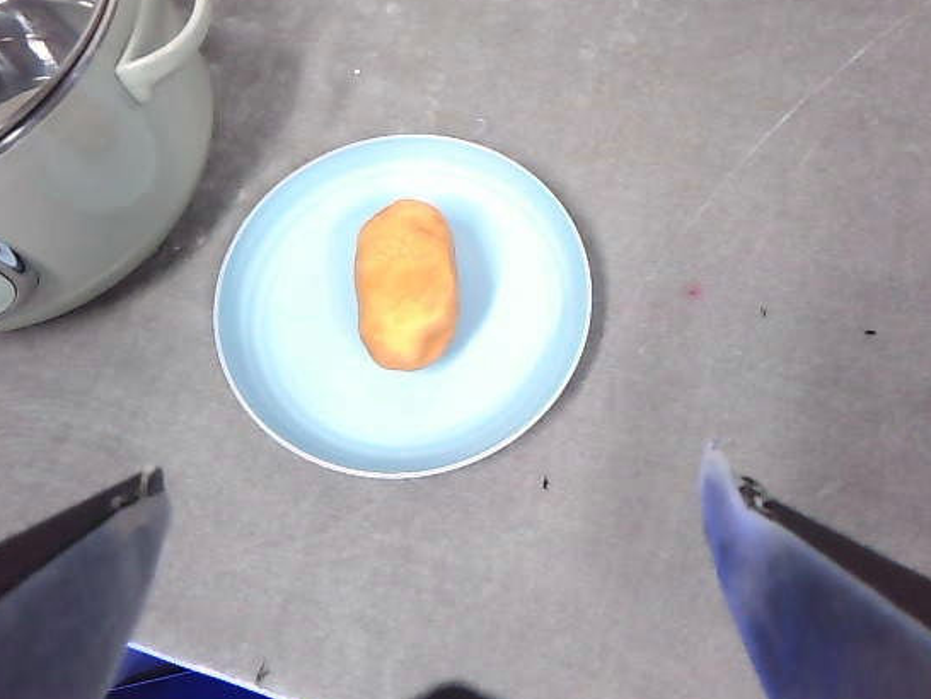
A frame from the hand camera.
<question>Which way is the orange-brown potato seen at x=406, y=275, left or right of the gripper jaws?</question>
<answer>left</answer>
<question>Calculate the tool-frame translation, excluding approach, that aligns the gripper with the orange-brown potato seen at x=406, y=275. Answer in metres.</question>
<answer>left 0.016m / down 0.032m</answer>
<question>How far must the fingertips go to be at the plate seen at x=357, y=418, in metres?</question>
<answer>~0.270m</answer>
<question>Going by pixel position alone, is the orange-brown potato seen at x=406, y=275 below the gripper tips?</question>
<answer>no</answer>
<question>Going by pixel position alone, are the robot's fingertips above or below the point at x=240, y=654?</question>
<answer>above</answer>
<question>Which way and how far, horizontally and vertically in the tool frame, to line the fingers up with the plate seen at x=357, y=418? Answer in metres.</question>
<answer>left 0.043m / down 0.110m</answer>
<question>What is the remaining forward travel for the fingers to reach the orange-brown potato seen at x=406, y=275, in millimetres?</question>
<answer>~240mm</answer>
